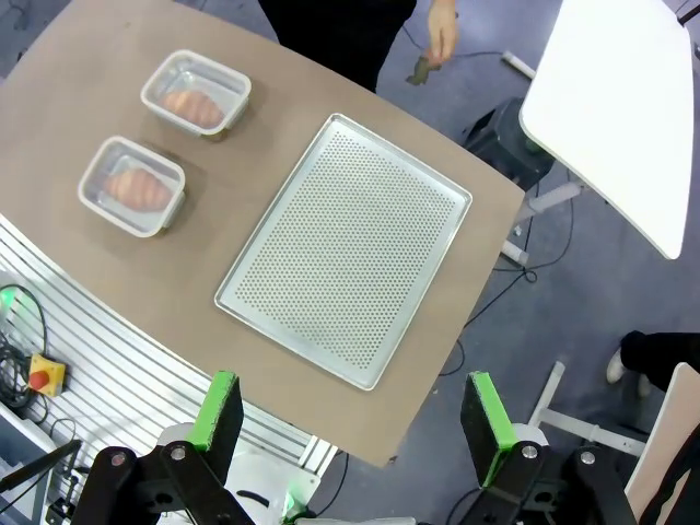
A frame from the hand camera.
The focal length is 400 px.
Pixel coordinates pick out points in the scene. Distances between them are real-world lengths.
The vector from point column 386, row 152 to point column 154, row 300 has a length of 49 cm.
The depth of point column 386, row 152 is 71 cm.
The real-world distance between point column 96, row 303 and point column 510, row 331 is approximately 154 cm.
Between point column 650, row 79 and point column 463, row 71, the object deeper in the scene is point column 463, row 71.
